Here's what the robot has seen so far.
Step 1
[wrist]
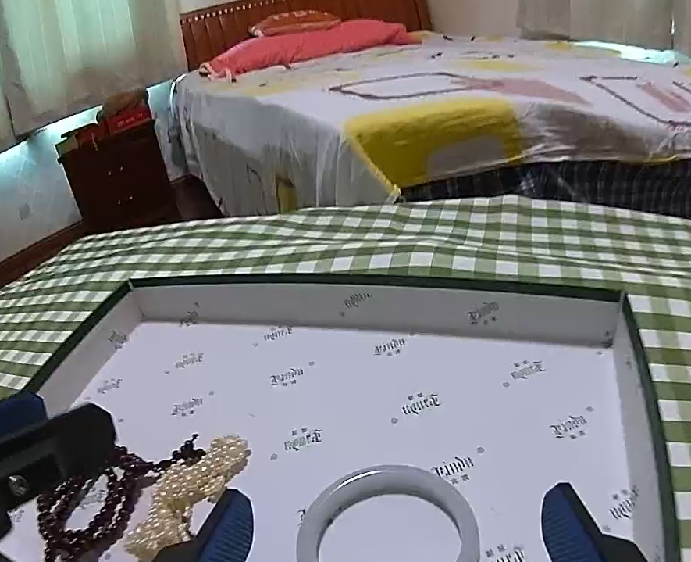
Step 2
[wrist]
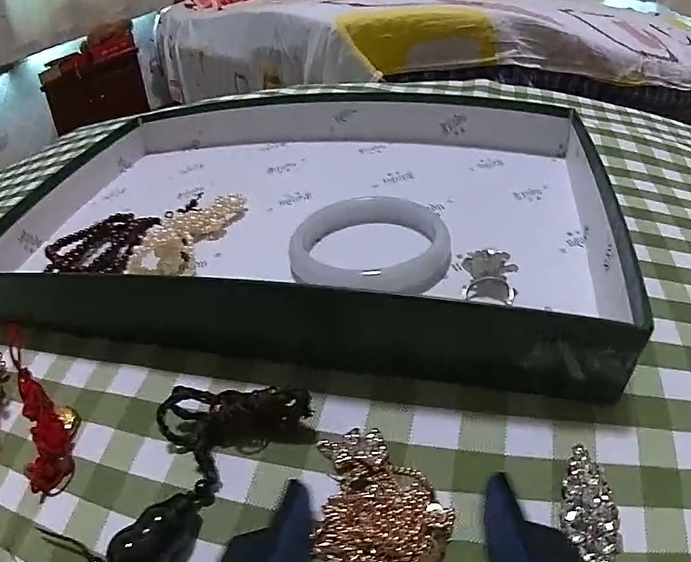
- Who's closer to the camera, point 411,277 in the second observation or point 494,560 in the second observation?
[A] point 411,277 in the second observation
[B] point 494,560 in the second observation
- B
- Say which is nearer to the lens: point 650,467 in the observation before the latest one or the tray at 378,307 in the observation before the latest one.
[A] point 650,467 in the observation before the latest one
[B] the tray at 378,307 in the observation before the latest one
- A
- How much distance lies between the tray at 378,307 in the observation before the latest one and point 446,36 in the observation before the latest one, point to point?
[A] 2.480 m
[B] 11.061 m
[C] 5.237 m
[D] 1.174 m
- A
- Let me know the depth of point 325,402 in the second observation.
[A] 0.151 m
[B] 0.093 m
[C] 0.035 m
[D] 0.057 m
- A
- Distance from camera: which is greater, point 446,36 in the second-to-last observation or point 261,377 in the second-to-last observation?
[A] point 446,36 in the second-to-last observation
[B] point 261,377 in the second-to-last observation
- A
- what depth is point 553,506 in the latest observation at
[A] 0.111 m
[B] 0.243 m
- A
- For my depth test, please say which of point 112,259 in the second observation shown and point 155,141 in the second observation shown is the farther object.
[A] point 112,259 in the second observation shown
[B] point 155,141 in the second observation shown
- B
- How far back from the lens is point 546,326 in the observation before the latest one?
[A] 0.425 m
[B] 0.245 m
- B
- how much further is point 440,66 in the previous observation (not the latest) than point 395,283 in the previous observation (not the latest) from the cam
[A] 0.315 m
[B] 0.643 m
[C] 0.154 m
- B
